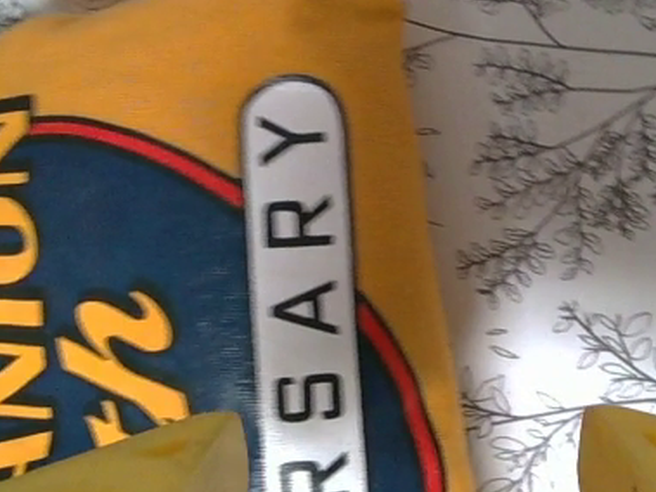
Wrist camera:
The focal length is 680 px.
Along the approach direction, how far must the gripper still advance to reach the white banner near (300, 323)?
2.6 cm
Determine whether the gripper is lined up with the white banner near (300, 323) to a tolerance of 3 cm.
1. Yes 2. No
1
